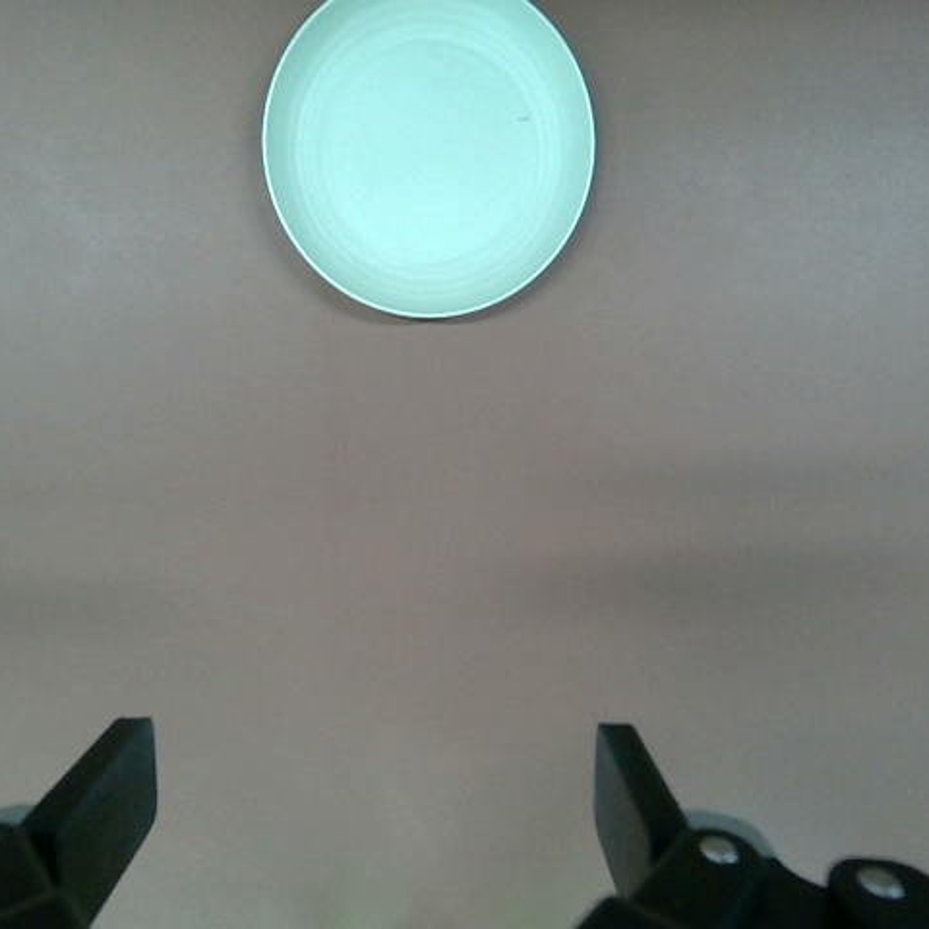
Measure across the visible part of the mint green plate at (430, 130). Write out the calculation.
True size ≈ 22.6 cm
Edge pixels: (264, 158), (593, 158)
Apparent size = 593 − 264 = 329 px
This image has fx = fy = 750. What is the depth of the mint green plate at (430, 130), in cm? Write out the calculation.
Depth = focal length × true size ÷ apparent size = 750 × 22.6 ÷ 329 = 51.5 cm
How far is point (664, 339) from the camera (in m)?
0.560
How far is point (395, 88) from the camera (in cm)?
51.7
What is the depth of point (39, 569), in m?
0.586
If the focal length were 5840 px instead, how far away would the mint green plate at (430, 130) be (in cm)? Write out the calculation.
Depth = focal length × true size ÷ apparent size = 5840 × 22.6 ÷ 329 = 401.2 cm
